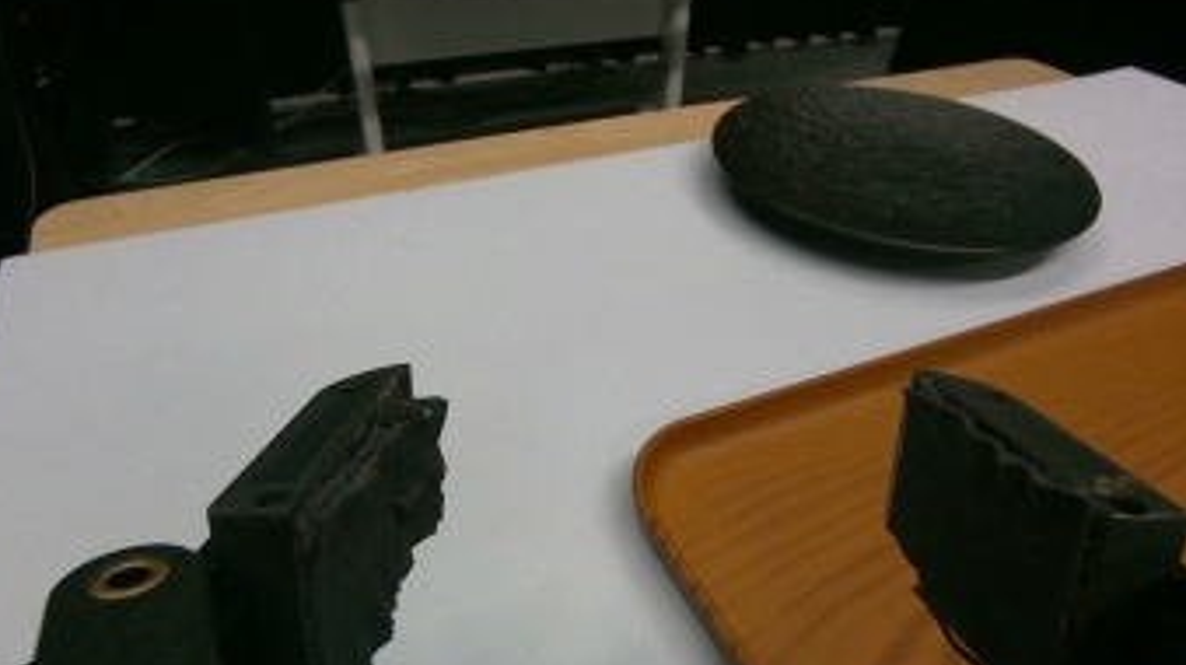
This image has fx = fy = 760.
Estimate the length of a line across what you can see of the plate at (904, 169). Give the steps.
Physical span ≈ 20.6 cm
Opposite edges: (713, 130), (1096, 215)
Span in pixels = √((1096 - 713)² + (215 - 130)²) = 392 px
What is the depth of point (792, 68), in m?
2.344
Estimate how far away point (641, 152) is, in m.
0.473
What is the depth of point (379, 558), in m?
0.087
